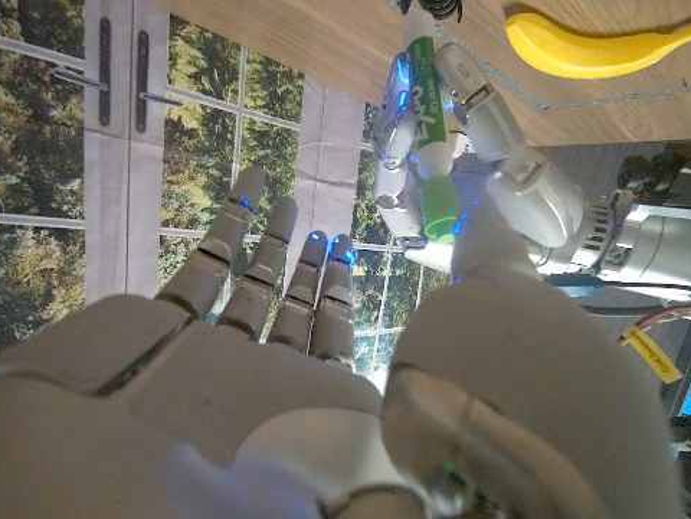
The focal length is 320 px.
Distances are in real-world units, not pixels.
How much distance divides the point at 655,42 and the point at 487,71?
0.564 feet

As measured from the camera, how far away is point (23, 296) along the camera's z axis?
0.402m

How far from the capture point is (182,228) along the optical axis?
1.668 feet

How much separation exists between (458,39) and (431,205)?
352mm

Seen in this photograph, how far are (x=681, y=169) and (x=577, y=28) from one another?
262 millimetres

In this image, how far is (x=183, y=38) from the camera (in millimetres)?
464

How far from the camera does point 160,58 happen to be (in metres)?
0.450

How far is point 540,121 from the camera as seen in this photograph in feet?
2.083

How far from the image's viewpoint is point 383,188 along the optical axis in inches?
8.25

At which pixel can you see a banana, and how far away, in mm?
(608, 42), 376 mm

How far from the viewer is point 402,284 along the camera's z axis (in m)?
0.858

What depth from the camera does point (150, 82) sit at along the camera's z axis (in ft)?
1.468

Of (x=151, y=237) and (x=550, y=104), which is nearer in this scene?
(x=151, y=237)

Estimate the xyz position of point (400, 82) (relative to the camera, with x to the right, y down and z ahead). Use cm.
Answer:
(3.0, -9.2, 19.0)

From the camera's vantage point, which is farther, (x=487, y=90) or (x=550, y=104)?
(x=550, y=104)

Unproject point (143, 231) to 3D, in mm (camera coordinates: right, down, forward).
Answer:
(-319, -41, 476)

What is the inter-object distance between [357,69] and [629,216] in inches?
17.62

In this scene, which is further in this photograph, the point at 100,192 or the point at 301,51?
the point at 301,51
